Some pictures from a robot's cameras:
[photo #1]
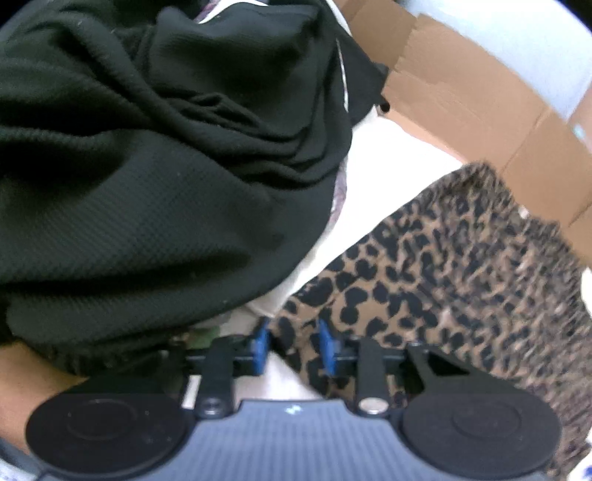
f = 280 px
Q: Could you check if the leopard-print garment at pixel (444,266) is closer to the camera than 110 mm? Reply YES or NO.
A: NO.
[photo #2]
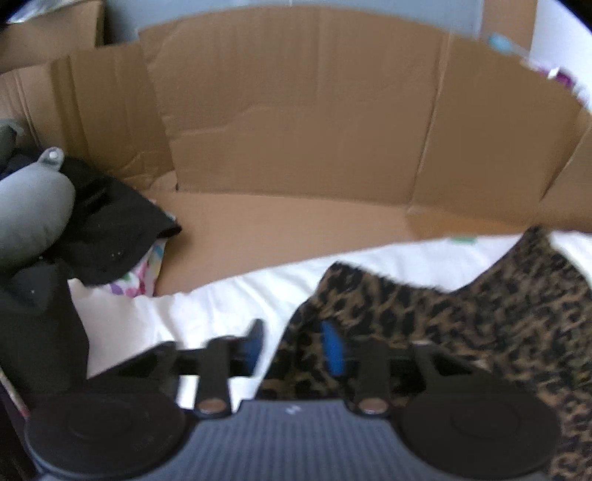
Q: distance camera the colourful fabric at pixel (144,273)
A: 224 mm.
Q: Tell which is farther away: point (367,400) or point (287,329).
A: Point (287,329).
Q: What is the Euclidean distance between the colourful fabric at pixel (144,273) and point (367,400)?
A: 222 mm.
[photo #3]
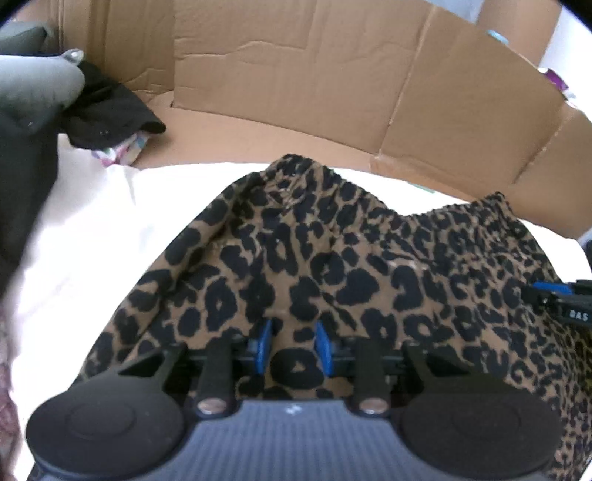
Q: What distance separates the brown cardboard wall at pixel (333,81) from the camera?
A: 254 mm.
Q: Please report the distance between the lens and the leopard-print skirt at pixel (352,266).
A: 166 mm.
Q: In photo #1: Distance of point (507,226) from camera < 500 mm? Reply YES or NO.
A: YES.
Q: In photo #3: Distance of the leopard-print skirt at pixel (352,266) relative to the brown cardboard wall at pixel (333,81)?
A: 218 mm.
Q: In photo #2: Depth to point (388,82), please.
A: 197 mm.
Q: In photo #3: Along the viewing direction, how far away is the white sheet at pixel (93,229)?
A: 151 mm.
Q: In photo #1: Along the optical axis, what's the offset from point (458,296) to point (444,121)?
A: 204 mm.
